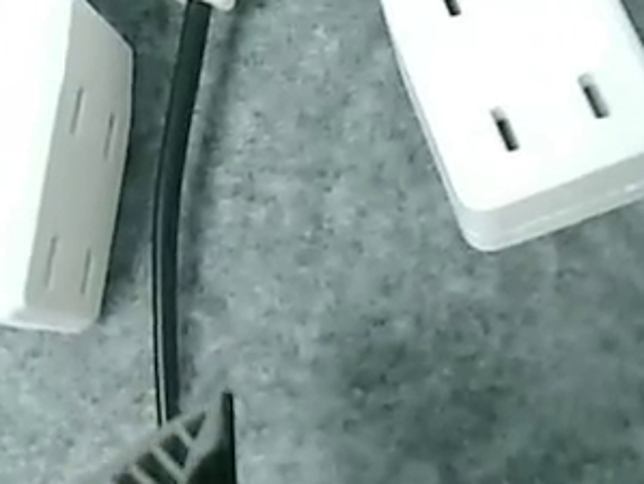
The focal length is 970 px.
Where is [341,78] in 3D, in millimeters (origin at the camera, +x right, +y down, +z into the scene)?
(3, -27, 157)

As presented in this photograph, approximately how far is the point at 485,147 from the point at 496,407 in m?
0.043

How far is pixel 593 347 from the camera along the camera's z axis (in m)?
0.146

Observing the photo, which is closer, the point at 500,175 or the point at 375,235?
the point at 500,175

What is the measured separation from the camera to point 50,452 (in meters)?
0.157

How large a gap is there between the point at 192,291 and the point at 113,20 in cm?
4.8

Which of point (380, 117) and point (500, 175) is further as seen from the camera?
point (380, 117)

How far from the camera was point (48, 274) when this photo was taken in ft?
0.453

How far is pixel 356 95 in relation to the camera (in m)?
0.157

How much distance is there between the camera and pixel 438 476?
14.7 centimetres

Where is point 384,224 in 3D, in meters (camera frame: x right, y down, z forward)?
(0.010, -0.003, 0.153)

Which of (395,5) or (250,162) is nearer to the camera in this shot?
(395,5)

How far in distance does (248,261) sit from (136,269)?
19 mm

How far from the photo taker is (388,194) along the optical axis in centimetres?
15.4

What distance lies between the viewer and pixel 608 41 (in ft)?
0.417

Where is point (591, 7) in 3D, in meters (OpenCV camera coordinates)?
(0.036, -0.031, 0.129)

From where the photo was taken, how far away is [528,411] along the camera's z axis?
0.146 meters

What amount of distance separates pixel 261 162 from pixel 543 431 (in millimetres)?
61

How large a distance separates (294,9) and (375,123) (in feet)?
0.078

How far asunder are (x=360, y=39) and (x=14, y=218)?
6.2 centimetres

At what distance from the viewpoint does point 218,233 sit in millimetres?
157
